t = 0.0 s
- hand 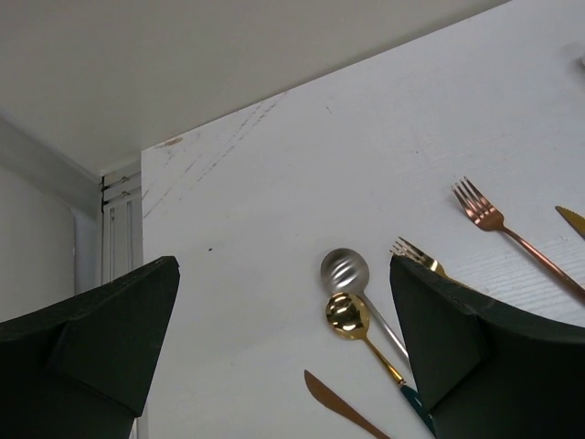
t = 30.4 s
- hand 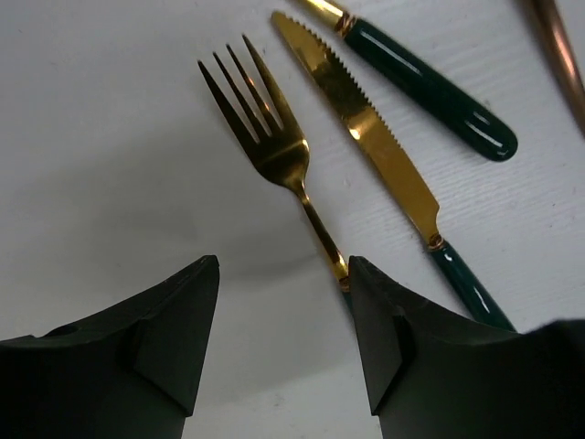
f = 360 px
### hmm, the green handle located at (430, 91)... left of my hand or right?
right

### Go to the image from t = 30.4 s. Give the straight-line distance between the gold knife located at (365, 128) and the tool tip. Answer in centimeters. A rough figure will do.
about 7 cm

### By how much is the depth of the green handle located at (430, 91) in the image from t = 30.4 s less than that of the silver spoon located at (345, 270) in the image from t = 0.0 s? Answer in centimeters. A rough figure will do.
22 cm

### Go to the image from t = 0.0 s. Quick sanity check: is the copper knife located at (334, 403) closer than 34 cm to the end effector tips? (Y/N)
Y

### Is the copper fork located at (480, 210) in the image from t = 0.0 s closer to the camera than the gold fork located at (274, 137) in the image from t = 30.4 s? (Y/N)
N

